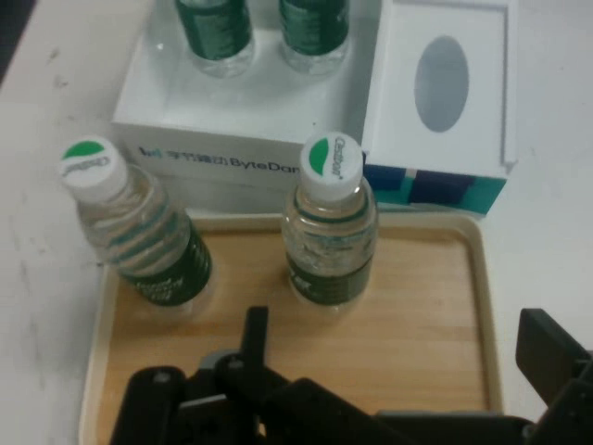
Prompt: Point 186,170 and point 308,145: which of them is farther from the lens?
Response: Point 186,170.

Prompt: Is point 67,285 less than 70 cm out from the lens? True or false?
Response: True.

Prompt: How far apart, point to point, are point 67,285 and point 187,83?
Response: 21.3 cm.

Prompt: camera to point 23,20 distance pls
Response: 61.0 cm.

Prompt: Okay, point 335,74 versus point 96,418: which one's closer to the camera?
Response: Point 96,418.

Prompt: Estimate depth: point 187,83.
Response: 53.2 cm.

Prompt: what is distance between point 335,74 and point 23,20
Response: 35.1 cm.

